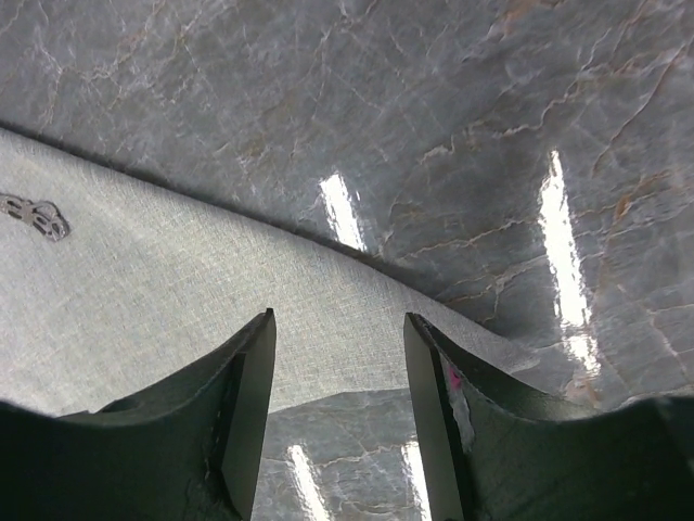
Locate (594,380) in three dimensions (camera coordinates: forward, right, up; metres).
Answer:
(0.187, 0.111, -0.053)

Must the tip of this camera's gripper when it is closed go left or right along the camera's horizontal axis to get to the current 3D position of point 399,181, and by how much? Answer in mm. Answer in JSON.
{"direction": "right", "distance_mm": 26}

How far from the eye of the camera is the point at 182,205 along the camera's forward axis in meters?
0.23

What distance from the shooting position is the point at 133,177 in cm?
23.8

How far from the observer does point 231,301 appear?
241 mm

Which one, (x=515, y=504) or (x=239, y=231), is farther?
(x=239, y=231)

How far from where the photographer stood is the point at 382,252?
20.2 cm

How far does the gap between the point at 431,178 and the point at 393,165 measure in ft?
0.06

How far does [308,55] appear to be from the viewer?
7.33 inches

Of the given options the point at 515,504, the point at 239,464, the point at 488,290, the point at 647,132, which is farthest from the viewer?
the point at 488,290

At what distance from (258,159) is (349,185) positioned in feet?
0.16

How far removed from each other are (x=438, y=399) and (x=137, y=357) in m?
0.25

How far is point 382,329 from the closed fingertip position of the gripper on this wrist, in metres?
0.07

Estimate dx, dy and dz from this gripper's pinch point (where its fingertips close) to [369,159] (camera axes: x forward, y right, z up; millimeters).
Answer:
(42, 13, 67)

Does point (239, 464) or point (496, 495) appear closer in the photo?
point (496, 495)

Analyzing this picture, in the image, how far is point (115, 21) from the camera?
0.698 feet

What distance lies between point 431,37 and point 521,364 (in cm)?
14.8

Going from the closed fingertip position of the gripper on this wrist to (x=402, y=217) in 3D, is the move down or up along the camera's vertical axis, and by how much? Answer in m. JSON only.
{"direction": "up", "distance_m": 0.041}

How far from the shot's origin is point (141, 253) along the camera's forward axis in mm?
252

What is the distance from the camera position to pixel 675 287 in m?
0.17

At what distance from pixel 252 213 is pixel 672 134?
181mm

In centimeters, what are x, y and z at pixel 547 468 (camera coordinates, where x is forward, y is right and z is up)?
(5.2, 2.5, -2.6)

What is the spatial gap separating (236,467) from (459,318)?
133 millimetres

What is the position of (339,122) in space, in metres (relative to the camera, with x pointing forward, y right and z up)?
(0.190, -0.002, 0.063)

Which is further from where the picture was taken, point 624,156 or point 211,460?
point 624,156

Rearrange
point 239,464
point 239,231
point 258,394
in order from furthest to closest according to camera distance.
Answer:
point 239,231, point 258,394, point 239,464

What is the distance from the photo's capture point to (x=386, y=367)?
22.0 centimetres
